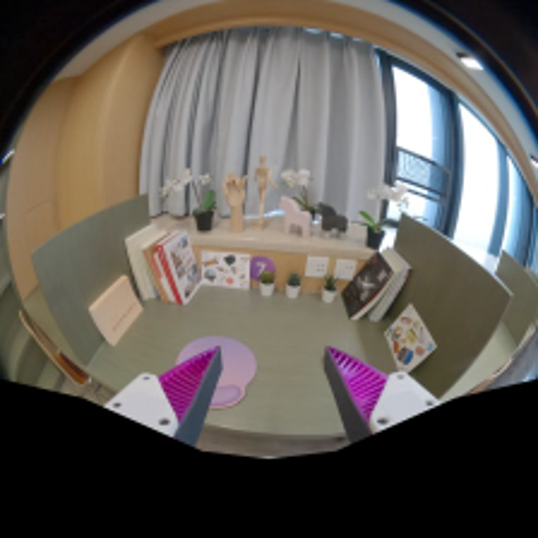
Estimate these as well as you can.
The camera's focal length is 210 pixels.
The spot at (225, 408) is 0 millimeters above the tabletop.
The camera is 501 millimeters above the tabletop.
